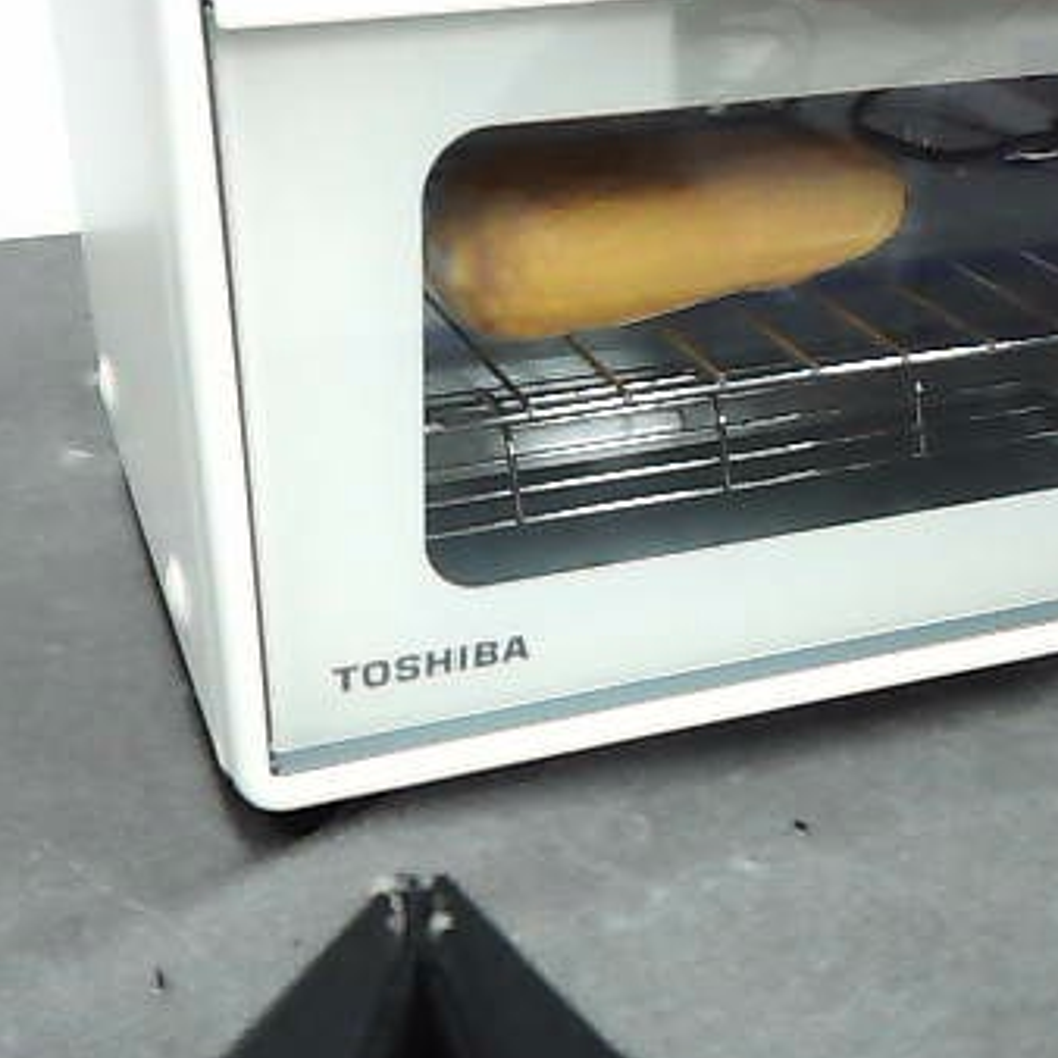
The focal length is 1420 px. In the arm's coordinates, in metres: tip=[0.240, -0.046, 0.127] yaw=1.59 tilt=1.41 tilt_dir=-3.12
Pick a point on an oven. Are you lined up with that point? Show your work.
Oven: at (333, 358)
Where the gripper would land if it went straight down: below the picture
Gap right in the picture: about -0.016 m
Gap up in the picture: about 0.148 m
Picture right, in the arm's axes = (cos(yaw), sin(yaw)) = (cos(1.59), sin(1.59)) = (-0.019, 1.000)
Picture up, in the arm's axes = (-sin(yaw), cos(yaw)) = (-1.000, -0.019)
Move = gap right * picture right + gap up * picture up = -0.016 * (-0.019, 1.000) + 0.148 * (-1.000, -0.019) = (-0.148, -0.019) m
Goal = tip + move = (0.240, -0.046) + (-0.148, -0.019) = (0.092, -0.065) m
Length of the move = sqrt((-0.148)^2 + (-0.019)^2) = 0.149 m
Lined up (within 0.02 m)? 0.149 >= 0.02, so no
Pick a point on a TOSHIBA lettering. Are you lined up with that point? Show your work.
TOSHIBA lettering: at (433, 665)
Where the gripper would land if it went straight down: below the picture
Gap right in the picture: about 0.000 m
Gap up in the picture: about 0.159 m
Picture right, in the arm's axes = (cos(yaw), sin(yaw)) = (cos(1.59), sin(1.59)) = (-0.019, 1.000)
Picture up, in the arm's axes = (-sin(yaw), cos(yaw)) = (-1.000, -0.019)
Move = gap right * picture right + gap up * picture up = 0.000 * (-0.019, 1.000) + 0.159 * (-1.000, -0.019) = (-0.159, -0.003) m
Goal = tip + move = (0.240, -0.046) + (-0.159, -0.003) = (0.081, -0.049) m
Length of the move = sqrt((-0.159)^2 + (-0.003)^2) = 0.159 m
Lined up (within 0.02 m)? 0.159 >= 0.02, so no
